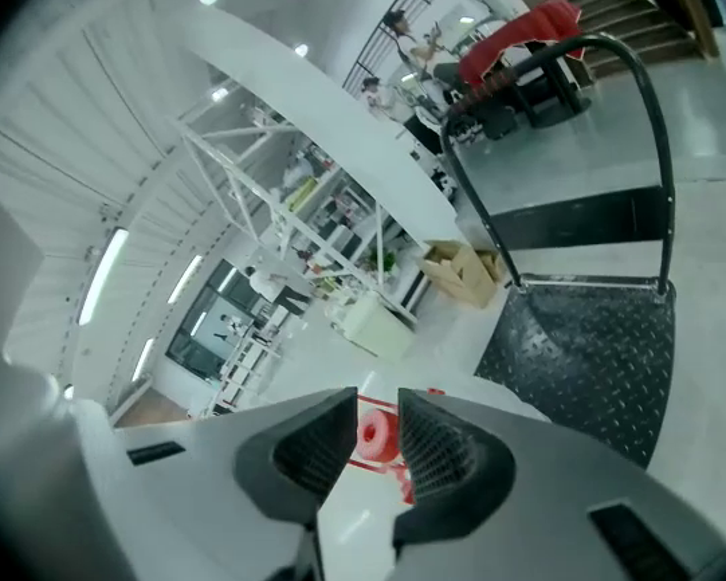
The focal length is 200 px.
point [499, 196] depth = 0.99m
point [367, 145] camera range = 0.96m
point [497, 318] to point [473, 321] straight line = 0.14m
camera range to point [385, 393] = 1.22m
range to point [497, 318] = 0.89m
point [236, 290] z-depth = 5.54m
